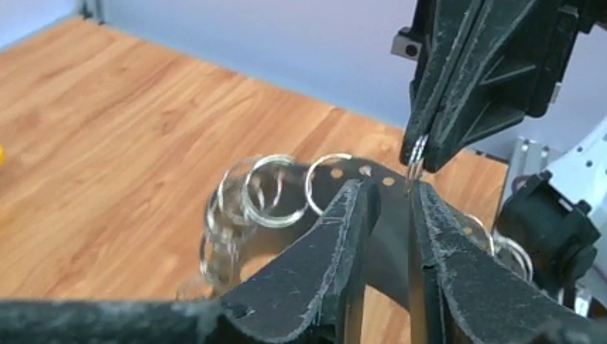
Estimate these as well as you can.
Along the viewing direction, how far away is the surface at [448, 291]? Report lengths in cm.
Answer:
It's about 8.5 centimeters away.
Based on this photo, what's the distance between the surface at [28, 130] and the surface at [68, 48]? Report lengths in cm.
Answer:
Approximately 19.8 centimeters.
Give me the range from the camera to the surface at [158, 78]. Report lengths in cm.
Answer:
The depth is 88.8 centimeters.
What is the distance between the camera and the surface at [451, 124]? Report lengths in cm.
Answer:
20.3 centimeters or so.
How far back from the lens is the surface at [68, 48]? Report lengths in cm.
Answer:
Roughly 92.3 centimeters from the viewpoint.
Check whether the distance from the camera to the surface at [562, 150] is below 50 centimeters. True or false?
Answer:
False
